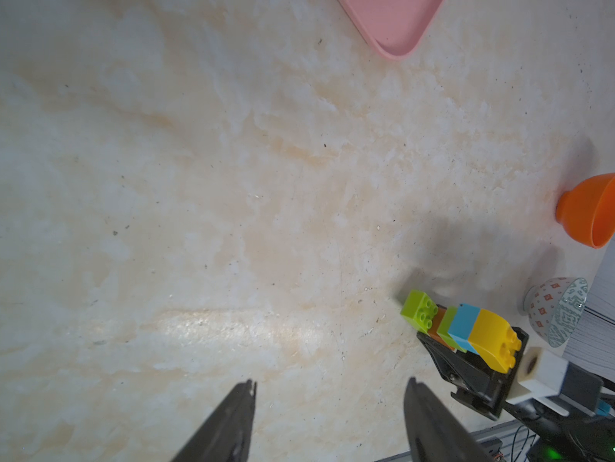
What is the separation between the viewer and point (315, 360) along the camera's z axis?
0.883 ft

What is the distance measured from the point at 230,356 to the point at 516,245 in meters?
0.434

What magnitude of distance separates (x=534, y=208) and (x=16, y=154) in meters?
0.561

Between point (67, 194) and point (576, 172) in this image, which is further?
point (576, 172)

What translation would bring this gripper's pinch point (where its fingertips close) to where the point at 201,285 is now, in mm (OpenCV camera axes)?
(-89, -14, 115)

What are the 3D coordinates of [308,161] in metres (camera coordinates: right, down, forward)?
(0.002, -0.054, 0.222)

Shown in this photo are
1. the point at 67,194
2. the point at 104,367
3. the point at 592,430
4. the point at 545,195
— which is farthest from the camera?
the point at 545,195

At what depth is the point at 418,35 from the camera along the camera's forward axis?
0.231 metres

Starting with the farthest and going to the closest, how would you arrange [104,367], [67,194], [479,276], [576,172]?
1. [576,172]
2. [479,276]
3. [104,367]
4. [67,194]

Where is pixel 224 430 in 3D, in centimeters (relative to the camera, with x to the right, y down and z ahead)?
(-2.2, 4.9, 6.7)

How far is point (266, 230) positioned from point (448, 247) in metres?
0.236

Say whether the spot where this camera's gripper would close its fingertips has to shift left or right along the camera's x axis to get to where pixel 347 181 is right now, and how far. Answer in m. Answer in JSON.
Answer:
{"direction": "right", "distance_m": 0.033}

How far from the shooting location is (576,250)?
1.576ft

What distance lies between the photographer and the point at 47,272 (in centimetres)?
16.9

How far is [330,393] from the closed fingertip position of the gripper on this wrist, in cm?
22.9

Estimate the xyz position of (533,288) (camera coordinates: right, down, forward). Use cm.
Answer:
(39.9, 9.4, 42.9)

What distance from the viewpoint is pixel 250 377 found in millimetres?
242

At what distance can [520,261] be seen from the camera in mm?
399

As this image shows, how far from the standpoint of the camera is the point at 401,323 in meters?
0.313

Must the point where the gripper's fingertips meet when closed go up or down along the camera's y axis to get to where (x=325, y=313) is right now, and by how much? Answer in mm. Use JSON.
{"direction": "down", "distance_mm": 25}

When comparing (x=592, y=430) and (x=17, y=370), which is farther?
(x=592, y=430)

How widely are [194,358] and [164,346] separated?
2.6cm

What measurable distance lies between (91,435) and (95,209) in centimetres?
16.1

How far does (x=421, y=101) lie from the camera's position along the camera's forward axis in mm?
257

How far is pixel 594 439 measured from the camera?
8.77 inches

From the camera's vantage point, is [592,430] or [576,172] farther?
[576,172]

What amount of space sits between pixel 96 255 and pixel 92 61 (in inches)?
4.27
